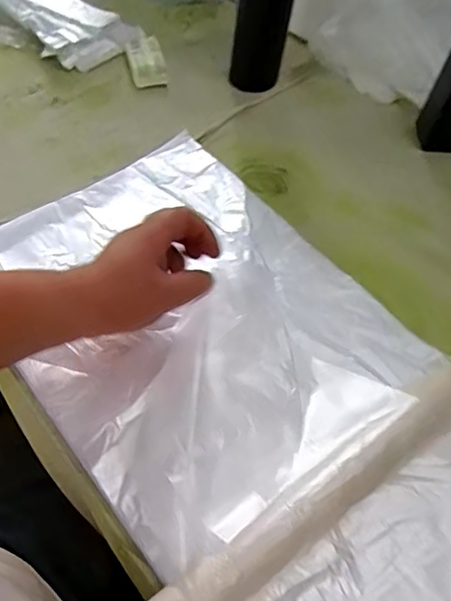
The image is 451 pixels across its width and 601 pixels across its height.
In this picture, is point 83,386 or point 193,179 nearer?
point 83,386

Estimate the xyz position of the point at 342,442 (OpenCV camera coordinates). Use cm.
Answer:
(8.3, 10.8, 38.1)

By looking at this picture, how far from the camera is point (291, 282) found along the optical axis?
515mm

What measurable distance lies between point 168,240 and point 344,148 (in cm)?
32.6

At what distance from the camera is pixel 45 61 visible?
74.2 cm

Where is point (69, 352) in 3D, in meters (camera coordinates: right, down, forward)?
(-0.139, 0.048, 0.437)

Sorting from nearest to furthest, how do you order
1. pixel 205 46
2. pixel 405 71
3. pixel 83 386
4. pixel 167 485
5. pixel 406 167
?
pixel 167 485 → pixel 83 386 → pixel 406 167 → pixel 405 71 → pixel 205 46

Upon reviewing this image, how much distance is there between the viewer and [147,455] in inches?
14.99

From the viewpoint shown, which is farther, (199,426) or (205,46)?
(205,46)

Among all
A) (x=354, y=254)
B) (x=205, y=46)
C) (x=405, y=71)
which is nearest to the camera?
(x=354, y=254)

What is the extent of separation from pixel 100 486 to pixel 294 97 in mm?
549

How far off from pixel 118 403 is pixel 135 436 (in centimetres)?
3.5

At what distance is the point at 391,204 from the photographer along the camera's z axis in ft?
1.991

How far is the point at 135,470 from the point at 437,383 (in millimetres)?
243

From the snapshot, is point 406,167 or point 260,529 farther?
point 406,167

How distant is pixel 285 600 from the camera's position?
0.336 m

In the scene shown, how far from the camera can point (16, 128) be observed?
2.166 feet

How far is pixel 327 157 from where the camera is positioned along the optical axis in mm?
646

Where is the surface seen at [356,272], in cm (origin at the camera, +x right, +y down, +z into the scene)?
(12.7, -2.0, 56.0)

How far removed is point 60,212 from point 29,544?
0.334 meters

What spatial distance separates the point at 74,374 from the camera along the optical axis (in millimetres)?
428

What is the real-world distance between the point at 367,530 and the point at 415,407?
0.320 ft

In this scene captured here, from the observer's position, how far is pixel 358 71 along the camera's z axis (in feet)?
2.356
